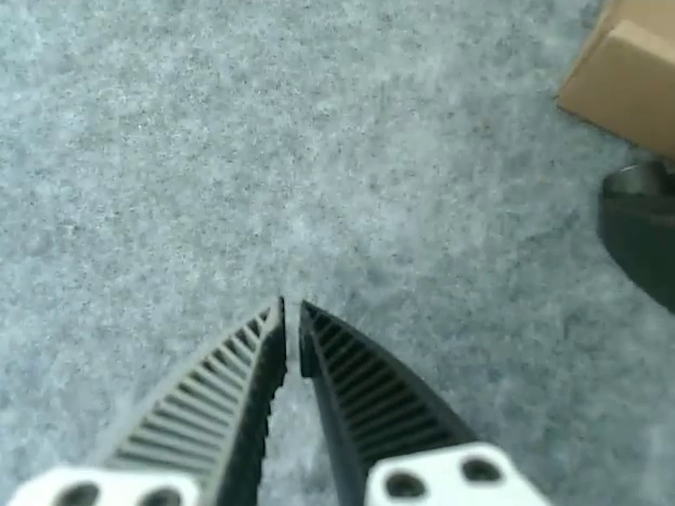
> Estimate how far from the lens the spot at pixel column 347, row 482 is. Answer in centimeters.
8.3 centimeters
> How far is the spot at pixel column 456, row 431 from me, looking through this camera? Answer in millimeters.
82 millimeters
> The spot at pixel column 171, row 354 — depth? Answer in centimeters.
16.3 centimeters
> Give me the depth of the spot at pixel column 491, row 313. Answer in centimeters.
15.8 centimeters
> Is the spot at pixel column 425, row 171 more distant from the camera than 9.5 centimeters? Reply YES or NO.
YES
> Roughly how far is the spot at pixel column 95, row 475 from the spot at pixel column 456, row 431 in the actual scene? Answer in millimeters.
56 millimeters
